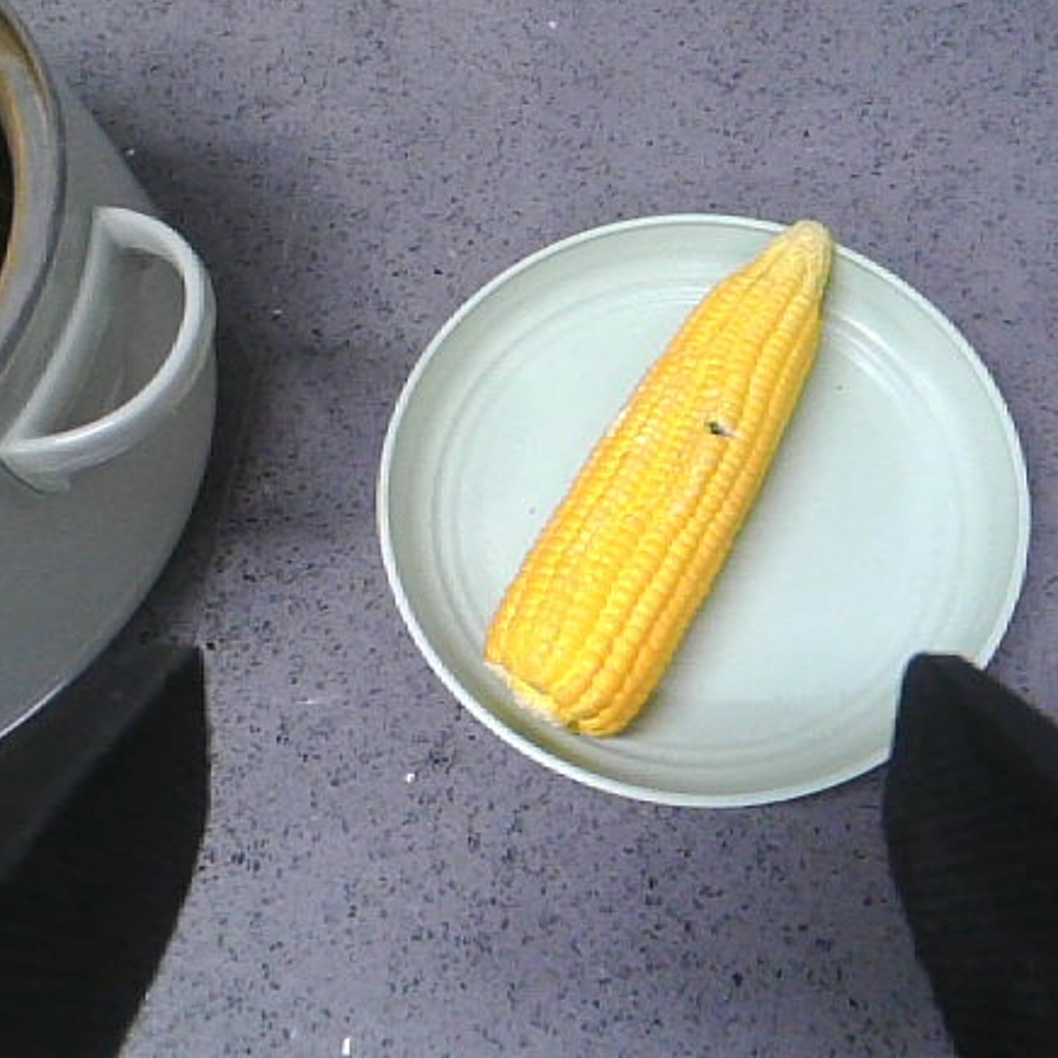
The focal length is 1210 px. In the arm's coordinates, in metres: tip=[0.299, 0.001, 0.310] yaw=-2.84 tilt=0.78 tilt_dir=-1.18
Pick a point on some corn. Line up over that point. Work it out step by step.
Corn: at (590, 622)
Going straight down, the gripper lands at: (611, 888)
Offset right in the picture ~ -0.004 m
Offset up in the picture ~ 0.064 m
Picture right, in the arm's axes = (cos(yaw), sin(yaw)) = (cos(-2.84), sin(-2.84)) = (-0.955, -0.297)
Picture up, in the arm's axes = (-sin(yaw), cos(yaw)) = (0.297, -0.955)
Move = offset right * picture right + offset up * picture up = -0.004 * (-0.955, -0.297) + 0.064 * (0.297, -0.955) = (0.023, -0.060) m
Goal = tip + move = (0.299, 0.001) + (0.023, -0.060) = (0.322, -0.059) m
Distance to move = sqrt(0.023**2 + (-0.060)**2) = 0.064 m
Lined up already (within 0.02 m)? 0.064 >= 0.02, so no
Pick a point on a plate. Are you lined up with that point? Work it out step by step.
Plate: at (882, 547)
Going straight down, the gripper lands at: (611, 888)
Offset right in the picture ~ 0.083 m
Offset up in the picture ~ 0.098 m
Picture right, in the arm's axes = (cos(yaw), sin(yaw)) = (cos(-2.84), sin(-2.84)) = (-0.955, -0.297)
Picture up, in the arm's axes = (-sin(yaw), cos(yaw)) = (0.297, -0.955)
Move = offset right * picture right + offset up * picture up = 0.083 * (-0.955, -0.297) + 0.098 * (0.297, -0.955) = (-0.050, -0.118) m
Goal = tip + move = (0.299, 0.001) + (-0.050, -0.118) = (0.249, -0.117) m
Distance to move = sqrt((-0.050)**2 + (-0.118)**2) = 0.128 m
Lined up (within 0.02 m)? 0.128 >= 0.02, so no
